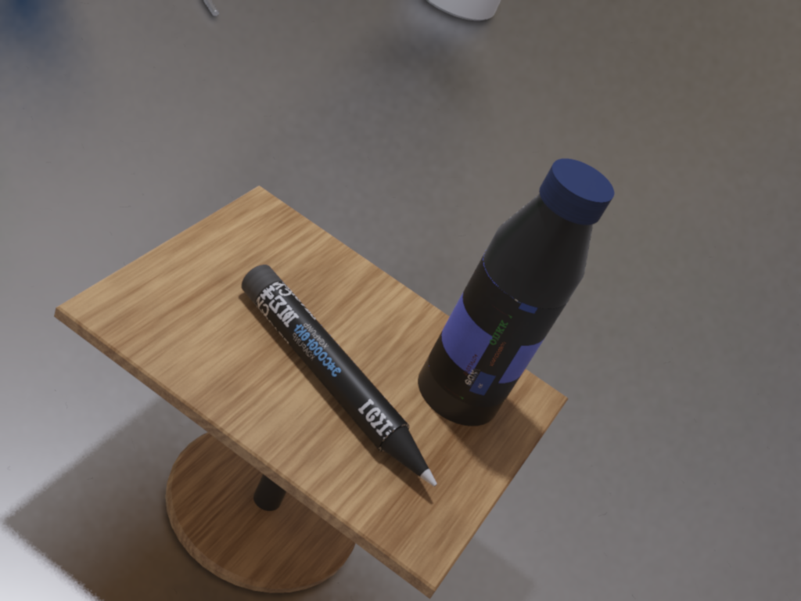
Query: What depth does the camera see the bottle at (515, 296) at (metres)? Reply in plain English.
Result: The distance between the camera and the bottle at (515, 296) comes out to 0.472 meters.
Query: What depth does the camera see the marker at (335, 368) at (metres)? Reply in plain English.
Result: The distance between the camera and the marker at (335, 368) comes out to 0.497 meters.
Query: What depth does the camera see the surface at (123, 376) at (metres)? Reply in plain English.
Result: The distance between the camera and the surface at (123, 376) comes out to 0.641 meters.
